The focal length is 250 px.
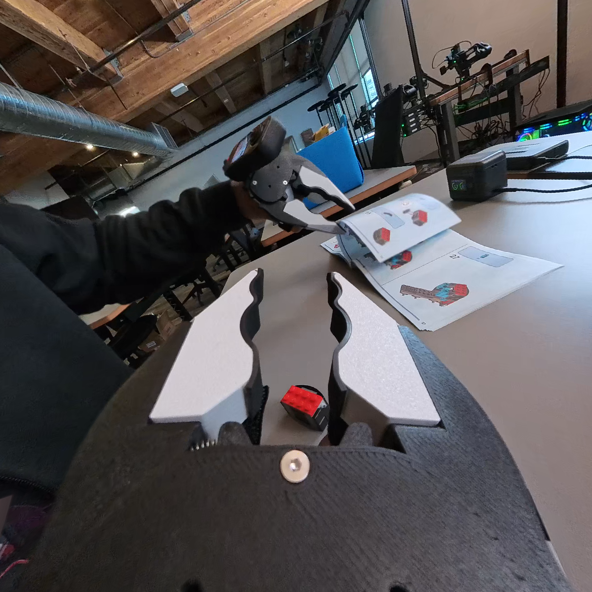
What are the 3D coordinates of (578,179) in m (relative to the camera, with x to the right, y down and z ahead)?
(0.381, -0.157, 0.335)

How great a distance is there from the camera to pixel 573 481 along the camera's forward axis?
112 millimetres

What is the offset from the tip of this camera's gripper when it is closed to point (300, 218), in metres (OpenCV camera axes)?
(0.008, -0.098, 0.207)

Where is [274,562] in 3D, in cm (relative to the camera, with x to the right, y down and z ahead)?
(-0.3, 4.2, 3.9)

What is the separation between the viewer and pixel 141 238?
0.390m

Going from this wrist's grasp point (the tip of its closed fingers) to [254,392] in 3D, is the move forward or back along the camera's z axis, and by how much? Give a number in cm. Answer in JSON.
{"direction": "back", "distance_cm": 7.9}

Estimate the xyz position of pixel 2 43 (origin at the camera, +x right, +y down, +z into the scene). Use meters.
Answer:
(-3.129, -2.691, 2.652)

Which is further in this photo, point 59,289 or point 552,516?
point 59,289

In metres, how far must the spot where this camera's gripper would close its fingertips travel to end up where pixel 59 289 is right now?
0.378

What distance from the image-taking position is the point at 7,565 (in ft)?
0.545

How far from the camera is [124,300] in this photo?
0.436 meters

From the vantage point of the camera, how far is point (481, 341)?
18.9cm

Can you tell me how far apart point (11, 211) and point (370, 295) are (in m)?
0.469

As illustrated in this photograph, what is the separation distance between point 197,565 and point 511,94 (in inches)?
131.17

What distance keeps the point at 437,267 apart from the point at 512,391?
0.557 feet

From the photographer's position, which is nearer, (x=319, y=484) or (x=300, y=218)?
(x=319, y=484)

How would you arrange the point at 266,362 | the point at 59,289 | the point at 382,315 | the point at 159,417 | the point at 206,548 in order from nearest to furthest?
the point at 206,548 < the point at 159,417 < the point at 382,315 < the point at 266,362 < the point at 59,289

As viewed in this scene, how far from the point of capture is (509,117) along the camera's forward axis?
2.250 metres

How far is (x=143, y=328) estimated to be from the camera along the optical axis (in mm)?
2049

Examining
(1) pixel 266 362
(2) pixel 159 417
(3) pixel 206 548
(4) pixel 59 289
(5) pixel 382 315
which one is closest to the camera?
(3) pixel 206 548

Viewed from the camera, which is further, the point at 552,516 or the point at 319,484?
the point at 552,516

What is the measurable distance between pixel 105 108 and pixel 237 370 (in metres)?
5.621

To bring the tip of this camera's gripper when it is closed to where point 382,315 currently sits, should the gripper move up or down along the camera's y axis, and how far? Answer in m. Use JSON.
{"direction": "down", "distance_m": 0.023}

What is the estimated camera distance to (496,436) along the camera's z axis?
0.199 feet

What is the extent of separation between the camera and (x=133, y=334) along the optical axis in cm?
198.8

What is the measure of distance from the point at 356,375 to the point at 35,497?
0.281 metres
